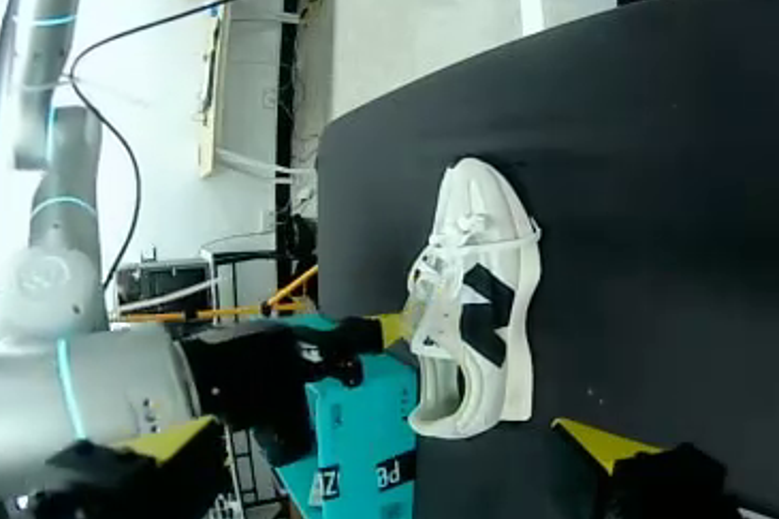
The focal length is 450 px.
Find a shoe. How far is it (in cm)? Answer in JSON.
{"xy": [477, 270], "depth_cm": 42.3}
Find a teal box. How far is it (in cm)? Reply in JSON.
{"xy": [353, 488], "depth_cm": 60.3}
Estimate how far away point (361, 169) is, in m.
0.757
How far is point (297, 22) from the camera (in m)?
3.191
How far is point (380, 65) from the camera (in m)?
2.181
